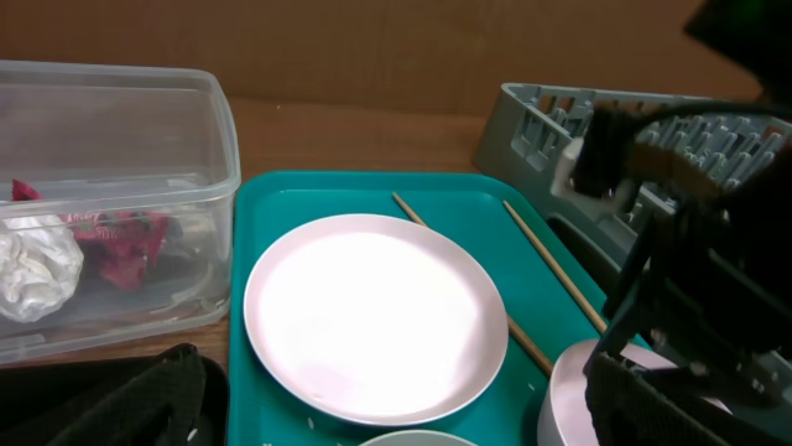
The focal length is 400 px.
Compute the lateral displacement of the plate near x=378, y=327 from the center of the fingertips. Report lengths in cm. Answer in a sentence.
The sideways correction needed to align the end effector with the plate near x=378, y=327 is 1.3 cm left.
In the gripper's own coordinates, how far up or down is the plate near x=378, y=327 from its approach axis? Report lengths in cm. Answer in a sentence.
The gripper's vertical error to the plate near x=378, y=327, expressed in its own frame, is 12.0 cm down.
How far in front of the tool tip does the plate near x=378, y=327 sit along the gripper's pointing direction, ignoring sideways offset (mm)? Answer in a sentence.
The approach-axis offset between the TCP and the plate near x=378, y=327 is 154 mm.
